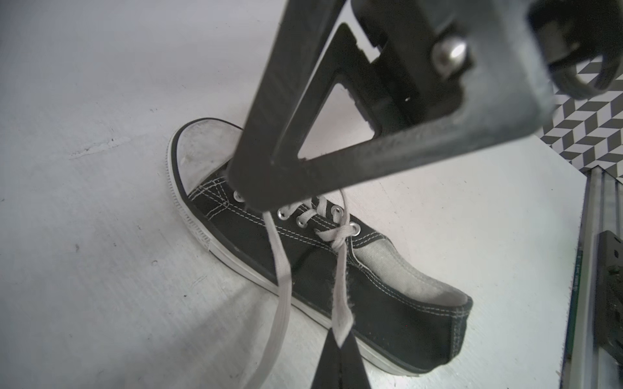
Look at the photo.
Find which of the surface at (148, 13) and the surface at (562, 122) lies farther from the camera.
The surface at (562, 122).
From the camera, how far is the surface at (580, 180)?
15.5 inches.
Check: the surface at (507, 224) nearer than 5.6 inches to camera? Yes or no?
No.
